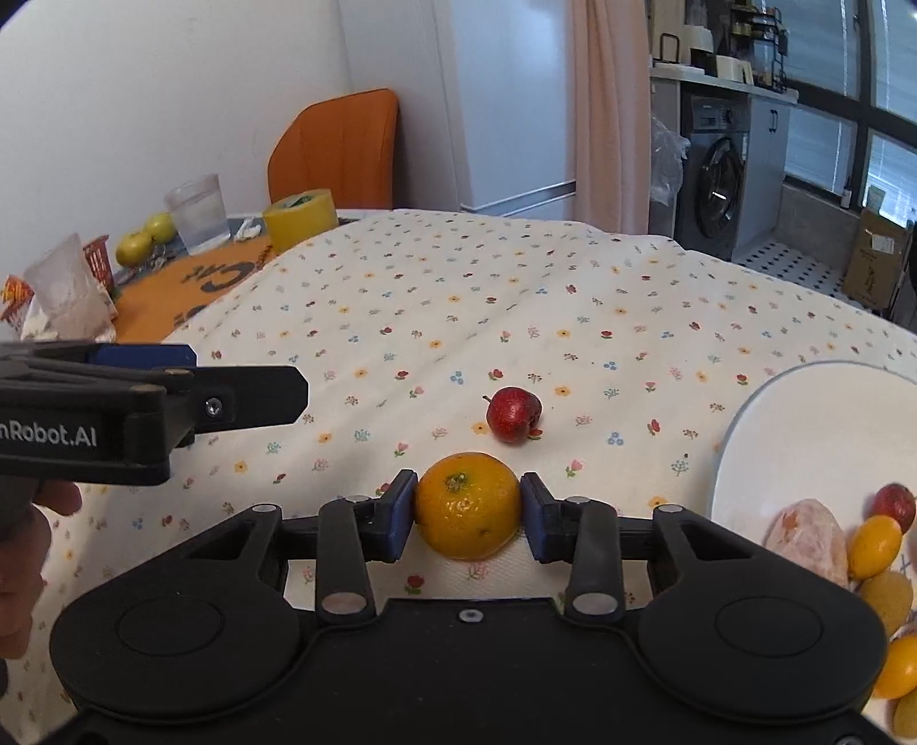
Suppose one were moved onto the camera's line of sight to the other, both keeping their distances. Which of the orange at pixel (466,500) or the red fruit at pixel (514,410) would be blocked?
the red fruit

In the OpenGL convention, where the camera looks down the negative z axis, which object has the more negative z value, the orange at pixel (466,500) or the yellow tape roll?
the yellow tape roll

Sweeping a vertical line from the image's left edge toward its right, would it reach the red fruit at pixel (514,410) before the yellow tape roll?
no

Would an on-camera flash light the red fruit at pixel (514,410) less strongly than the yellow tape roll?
no

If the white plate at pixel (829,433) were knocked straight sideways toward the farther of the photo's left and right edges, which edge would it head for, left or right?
left

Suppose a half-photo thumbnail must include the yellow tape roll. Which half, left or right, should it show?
left

